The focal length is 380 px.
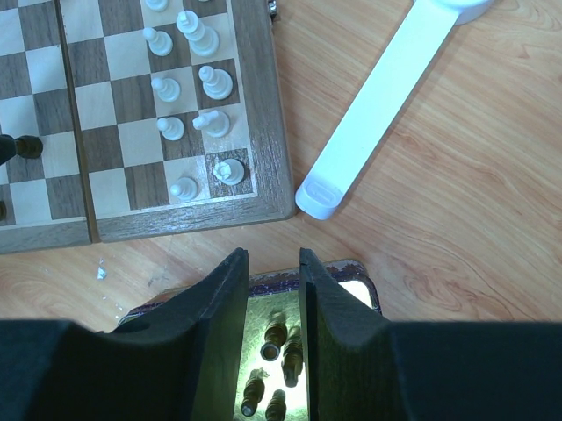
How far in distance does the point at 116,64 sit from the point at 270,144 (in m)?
0.12

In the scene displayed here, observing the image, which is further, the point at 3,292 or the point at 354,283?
the point at 3,292

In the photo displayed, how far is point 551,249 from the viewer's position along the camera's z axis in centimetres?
26.1

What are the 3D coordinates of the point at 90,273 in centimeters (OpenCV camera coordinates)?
(-15.4, 5.1, 30.8)

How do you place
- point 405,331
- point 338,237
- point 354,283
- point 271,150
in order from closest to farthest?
point 405,331, point 354,283, point 271,150, point 338,237

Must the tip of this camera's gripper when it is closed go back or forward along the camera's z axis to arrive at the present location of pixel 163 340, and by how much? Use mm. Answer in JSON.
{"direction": "back", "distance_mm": 94}

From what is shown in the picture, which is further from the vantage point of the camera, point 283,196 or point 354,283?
point 283,196

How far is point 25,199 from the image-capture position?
0.28m

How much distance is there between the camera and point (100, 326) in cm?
31.0

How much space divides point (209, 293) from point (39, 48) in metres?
0.27

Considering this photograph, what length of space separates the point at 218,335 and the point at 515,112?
0.867 feet

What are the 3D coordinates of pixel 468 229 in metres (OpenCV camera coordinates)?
(0.134, 0.014, 0.267)

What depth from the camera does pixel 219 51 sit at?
255 millimetres

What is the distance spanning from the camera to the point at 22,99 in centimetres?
27.6

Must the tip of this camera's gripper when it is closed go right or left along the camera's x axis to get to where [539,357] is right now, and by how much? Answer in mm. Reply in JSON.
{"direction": "right", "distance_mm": 25}

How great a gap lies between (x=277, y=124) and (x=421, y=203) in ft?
0.39

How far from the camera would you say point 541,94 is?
254mm

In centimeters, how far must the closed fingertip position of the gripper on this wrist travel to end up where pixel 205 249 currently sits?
15.5

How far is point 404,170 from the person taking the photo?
10.62 inches

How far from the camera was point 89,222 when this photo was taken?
276mm

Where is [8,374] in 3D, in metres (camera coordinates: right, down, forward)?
(-0.022, 0.013, 0.031)

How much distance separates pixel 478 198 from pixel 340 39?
15.0 cm

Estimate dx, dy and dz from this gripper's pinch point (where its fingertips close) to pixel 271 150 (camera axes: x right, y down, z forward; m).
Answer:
(-0.003, -0.059, 0.107)

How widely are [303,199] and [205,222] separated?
0.230 feet

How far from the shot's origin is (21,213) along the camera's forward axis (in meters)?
0.28

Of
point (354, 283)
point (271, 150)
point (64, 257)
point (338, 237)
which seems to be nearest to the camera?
point (354, 283)

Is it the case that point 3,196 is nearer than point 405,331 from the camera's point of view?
No
